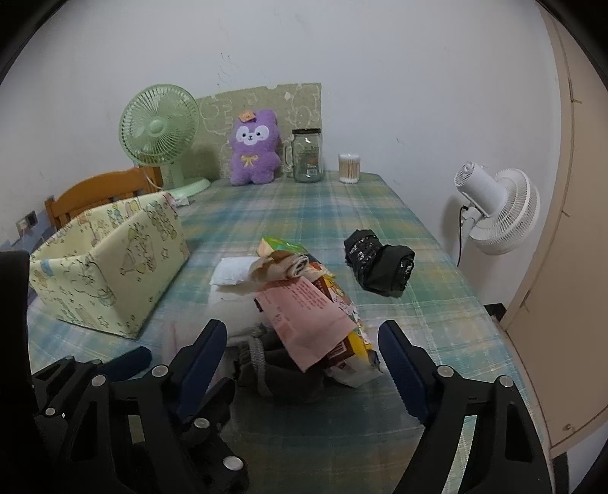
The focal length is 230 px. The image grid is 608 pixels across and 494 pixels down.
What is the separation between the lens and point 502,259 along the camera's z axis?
0.80 m

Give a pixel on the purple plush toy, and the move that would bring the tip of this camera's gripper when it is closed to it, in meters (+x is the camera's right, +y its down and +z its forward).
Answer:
(254, 151), offset (-0.124, -0.322, 0.426)

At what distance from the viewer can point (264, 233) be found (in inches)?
13.77

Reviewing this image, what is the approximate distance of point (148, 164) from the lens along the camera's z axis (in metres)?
0.47

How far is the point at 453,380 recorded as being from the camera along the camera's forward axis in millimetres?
61

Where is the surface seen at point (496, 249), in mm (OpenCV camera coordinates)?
(535, -33, 482)

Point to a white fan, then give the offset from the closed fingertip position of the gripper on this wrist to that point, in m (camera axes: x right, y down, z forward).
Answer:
(494, 205), offset (0.535, -0.193, 0.347)

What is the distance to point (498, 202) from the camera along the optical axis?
466 millimetres

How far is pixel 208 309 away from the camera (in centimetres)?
19.4

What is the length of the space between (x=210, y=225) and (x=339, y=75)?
54.9 cm

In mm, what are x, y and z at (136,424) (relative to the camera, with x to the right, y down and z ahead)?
(-125, 123, 110)

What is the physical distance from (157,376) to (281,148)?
676 millimetres

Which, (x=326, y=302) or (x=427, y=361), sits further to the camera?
(x=326, y=302)

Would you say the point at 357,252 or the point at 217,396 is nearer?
the point at 217,396

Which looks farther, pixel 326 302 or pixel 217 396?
pixel 326 302

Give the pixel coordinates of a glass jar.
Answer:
[307, 155]

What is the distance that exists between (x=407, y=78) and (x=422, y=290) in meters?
0.66

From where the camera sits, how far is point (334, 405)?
137mm

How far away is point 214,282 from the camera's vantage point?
204mm

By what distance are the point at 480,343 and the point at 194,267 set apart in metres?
0.34

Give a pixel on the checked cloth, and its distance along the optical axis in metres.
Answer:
[334,212], 0.401 metres

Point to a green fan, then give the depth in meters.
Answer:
(159,129), 0.414 meters
